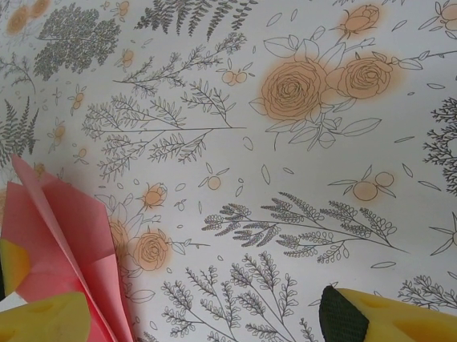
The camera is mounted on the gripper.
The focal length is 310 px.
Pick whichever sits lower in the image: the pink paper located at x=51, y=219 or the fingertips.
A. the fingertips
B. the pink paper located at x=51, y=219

A.

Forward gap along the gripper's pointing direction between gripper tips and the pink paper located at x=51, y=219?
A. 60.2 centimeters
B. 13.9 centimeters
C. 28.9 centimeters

B.

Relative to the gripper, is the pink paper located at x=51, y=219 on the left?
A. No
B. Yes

B.

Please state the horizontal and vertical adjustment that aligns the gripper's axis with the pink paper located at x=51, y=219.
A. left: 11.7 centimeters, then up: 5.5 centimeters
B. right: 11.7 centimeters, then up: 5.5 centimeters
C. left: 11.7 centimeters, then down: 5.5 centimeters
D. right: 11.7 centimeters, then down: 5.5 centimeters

C.

